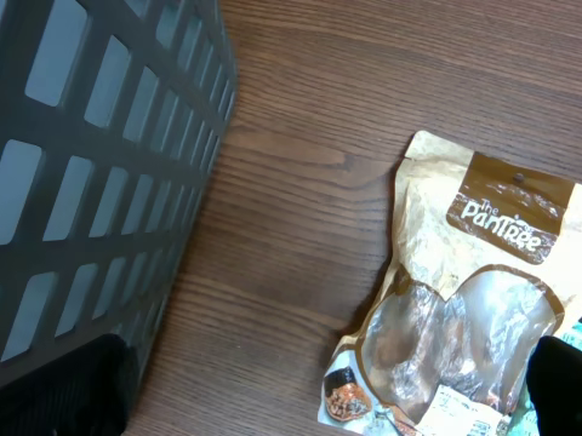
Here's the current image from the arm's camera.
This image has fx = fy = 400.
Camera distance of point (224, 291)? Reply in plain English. The depth at point (224, 291) is 30.7 centimeters.
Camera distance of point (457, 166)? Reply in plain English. The depth at point (457, 166) is 26.7 centimeters.
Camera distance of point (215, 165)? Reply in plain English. The depth at point (215, 165) is 31.2 centimeters.
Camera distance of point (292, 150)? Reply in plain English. The depth at point (292, 150) is 30.5 centimeters.
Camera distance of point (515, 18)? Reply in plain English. The depth at point (515, 18) is 28.8 centimeters.
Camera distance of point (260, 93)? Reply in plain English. The depth at point (260, 93) is 30.9 centimeters.
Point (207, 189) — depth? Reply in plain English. In this image, the depth of point (207, 189) is roughly 31.1 centimeters.
